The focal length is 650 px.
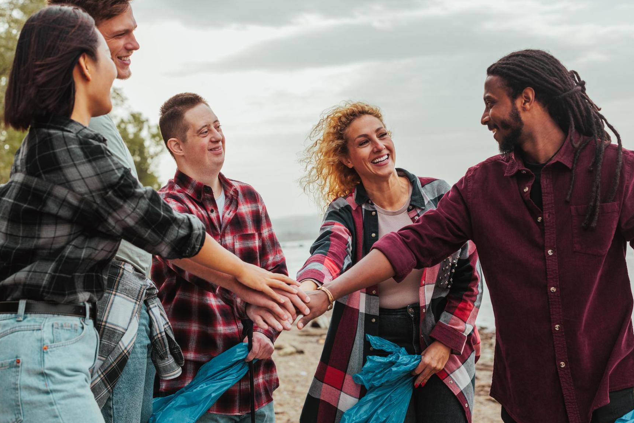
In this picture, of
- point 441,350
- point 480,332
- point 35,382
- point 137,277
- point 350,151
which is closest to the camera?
point 35,382

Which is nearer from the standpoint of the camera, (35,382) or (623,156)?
(35,382)

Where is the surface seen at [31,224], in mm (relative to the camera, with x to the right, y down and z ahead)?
(-788, 35, 1767)

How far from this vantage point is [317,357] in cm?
1013

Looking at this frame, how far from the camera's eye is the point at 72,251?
5.92 feet

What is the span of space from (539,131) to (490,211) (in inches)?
14.3

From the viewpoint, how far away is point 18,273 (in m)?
1.76

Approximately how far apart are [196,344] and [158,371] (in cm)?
32

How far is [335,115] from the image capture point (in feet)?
11.5

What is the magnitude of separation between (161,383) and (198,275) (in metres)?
0.53

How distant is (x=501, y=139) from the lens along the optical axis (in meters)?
2.61

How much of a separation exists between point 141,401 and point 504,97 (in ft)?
6.00

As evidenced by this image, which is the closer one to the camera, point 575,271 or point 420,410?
point 575,271

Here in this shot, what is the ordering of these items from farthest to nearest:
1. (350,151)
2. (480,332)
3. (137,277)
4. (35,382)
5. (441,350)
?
(480,332) → (350,151) → (441,350) → (137,277) → (35,382)

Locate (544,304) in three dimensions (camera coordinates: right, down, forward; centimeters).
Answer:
(85, 35, 244)

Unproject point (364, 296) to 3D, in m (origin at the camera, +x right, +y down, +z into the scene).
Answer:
(0.22, 0.40, 3.01)

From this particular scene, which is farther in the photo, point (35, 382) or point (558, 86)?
point (558, 86)

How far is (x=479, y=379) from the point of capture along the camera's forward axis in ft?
28.7

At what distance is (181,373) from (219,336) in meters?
0.23

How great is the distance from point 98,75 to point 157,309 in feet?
3.11

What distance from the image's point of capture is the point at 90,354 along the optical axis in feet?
6.12

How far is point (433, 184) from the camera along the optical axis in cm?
324

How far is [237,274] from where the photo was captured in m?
2.24
